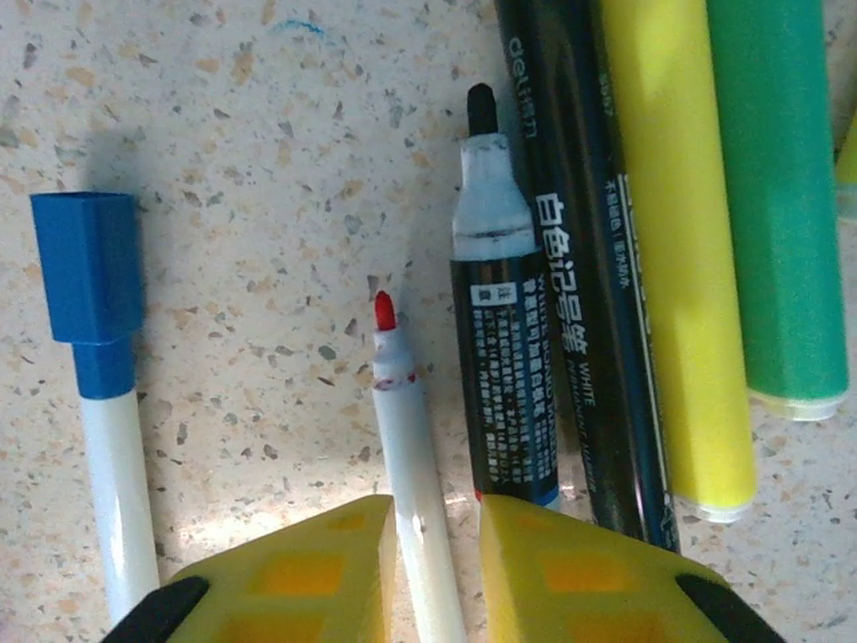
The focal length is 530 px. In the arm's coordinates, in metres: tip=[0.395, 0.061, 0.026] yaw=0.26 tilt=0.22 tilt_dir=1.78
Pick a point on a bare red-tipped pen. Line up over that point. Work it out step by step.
Bare red-tipped pen: pixel (399, 403)
Going straight down, the gripper lands at: (437, 488)
Gap right in the picture ≈ -0.007 m
Gap up in the picture ≈ 0.018 m
Picture right, in the arm's axes = (cos(yaw), sin(yaw)) = (cos(0.26), sin(0.26)) = (0.966, 0.257)
Picture up, in the arm's axes = (-sin(yaw), cos(yaw)) = (-0.257, 0.966)
Move = gap right * picture right + gap up * picture up = -0.007 * (0.966, 0.257) + 0.018 * (-0.257, 0.966) = (-0.011, 0.016) m
Goal = tip + move = (0.395, 0.061) + (-0.011, 0.016) = (0.384, 0.077) m
Length of the move = sqrt((-0.011)^2 + 0.016^2) = 0.019 m
Lined up already (within 0.02 m)? 0.019 < 0.02, so yes
